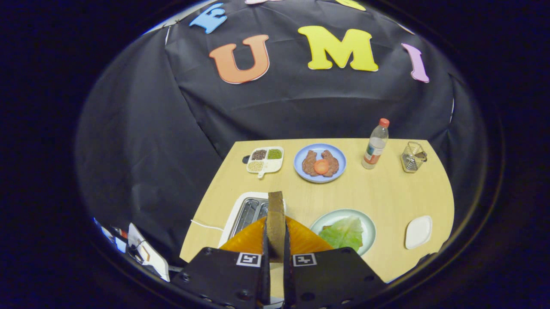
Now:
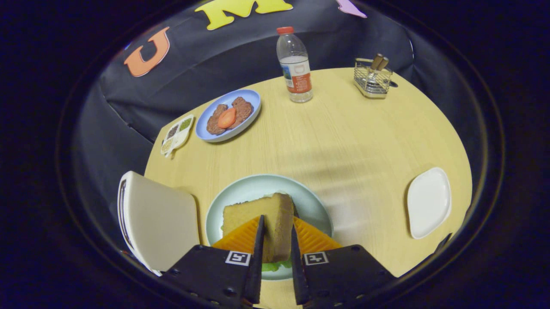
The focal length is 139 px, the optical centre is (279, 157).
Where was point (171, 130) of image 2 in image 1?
[256, 152]
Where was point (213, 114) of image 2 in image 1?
[306, 158]
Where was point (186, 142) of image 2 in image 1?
[278, 171]
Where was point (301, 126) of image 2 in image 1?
[366, 186]
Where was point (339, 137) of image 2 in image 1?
[384, 196]
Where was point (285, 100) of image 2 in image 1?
[358, 163]
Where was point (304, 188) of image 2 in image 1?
[367, 220]
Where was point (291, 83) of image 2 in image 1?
[369, 157]
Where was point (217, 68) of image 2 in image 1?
[306, 111]
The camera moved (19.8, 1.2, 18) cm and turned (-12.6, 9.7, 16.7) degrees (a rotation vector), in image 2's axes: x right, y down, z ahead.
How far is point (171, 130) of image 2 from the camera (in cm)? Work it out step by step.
In image 1: (256, 152)
Lens distortion: too large to triangulate
Depth ≈ 41.5 cm
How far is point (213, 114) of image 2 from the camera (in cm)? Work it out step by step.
In image 1: (306, 158)
Lens distortion: too large to triangulate
Depth ≈ 37.3 cm
